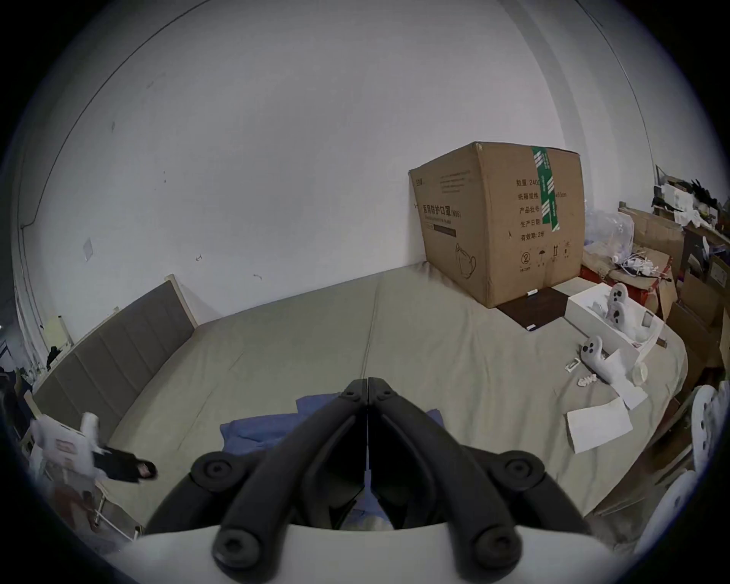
**Question:** Between point (541, 338) and point (487, 123), which is at greater depth?
**Answer:** Point (487, 123), I'd say.

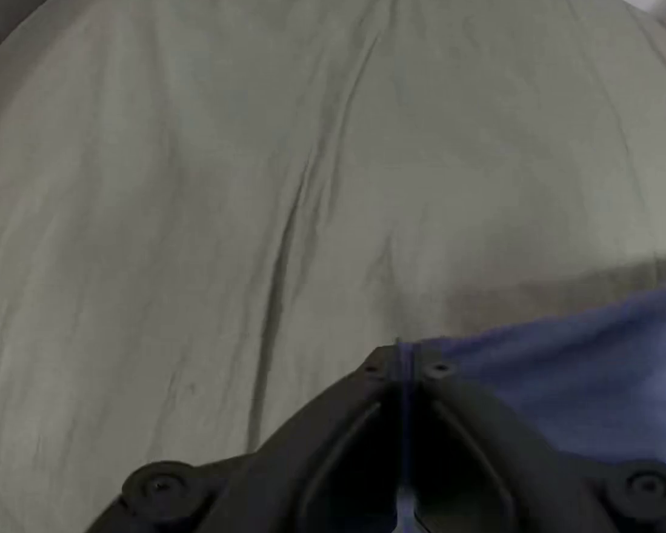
**Question:** Between point (121, 58) and point (652, 259), which is at greater depth?
**Answer:** Point (121, 58), I'd say.

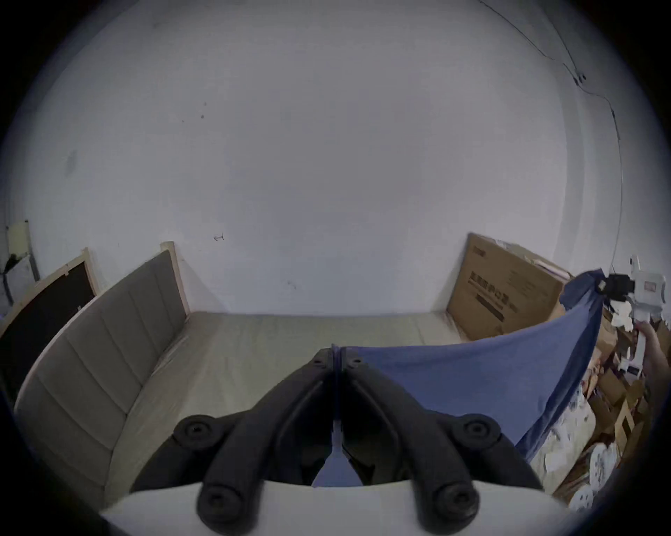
**Question:** Between point (346, 112) and point (219, 305), which is at greater depth?
**Answer:** Point (219, 305), I'd say.

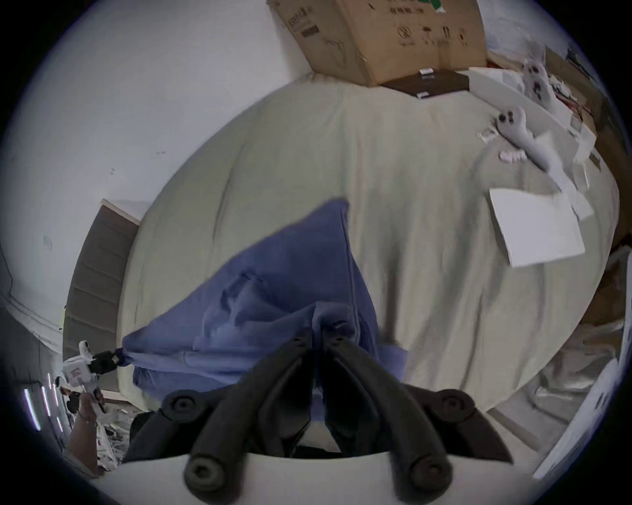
**Question:** Between point (195, 157) and point (174, 300), which is at greater depth?
**Answer:** Point (195, 157), I'd say.

